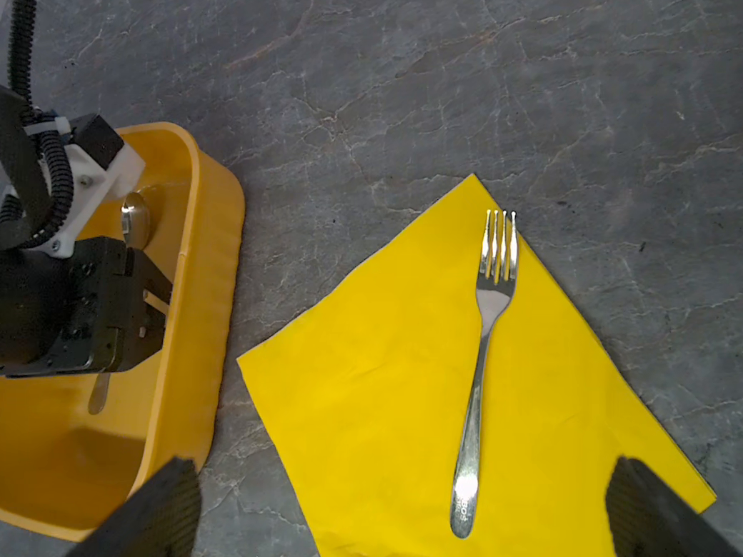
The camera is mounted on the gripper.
Sorting detections by x ascending, would the orange-yellow tub at (214,274) come after or before an object sitting exactly at the image centre?
before
Suppose I mirror this picture across its horizontal axis. Would the orange-yellow tub at (214,274) then appear on the left or right?
left
